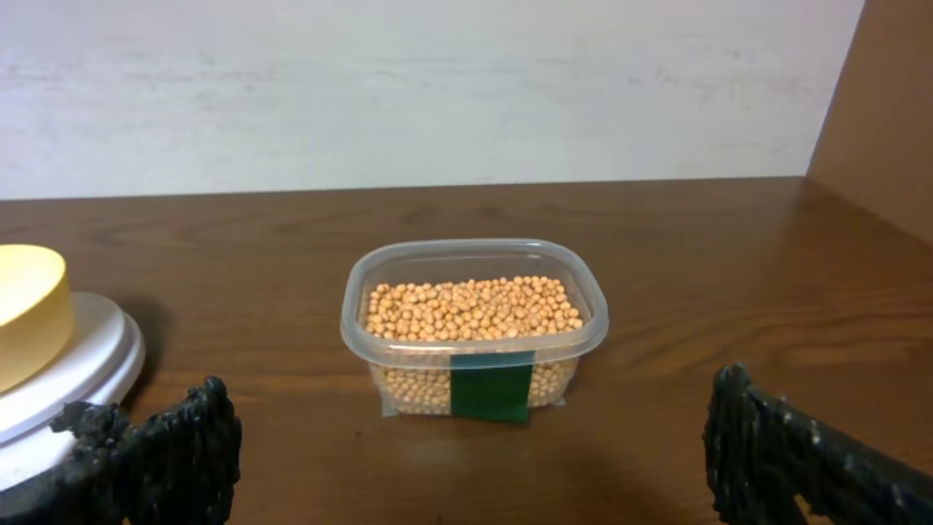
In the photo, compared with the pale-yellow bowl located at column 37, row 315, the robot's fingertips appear lower.
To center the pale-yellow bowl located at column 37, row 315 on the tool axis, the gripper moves 24.1 centimetres left and 6.7 centimetres down.
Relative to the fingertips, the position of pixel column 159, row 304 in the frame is higher.
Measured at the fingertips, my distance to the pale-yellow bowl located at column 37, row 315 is 29.3 centimetres.
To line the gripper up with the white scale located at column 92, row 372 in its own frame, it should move 22.4 centimetres left and 10.8 centimetres down.
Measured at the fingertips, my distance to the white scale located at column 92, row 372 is 29.4 centimetres.
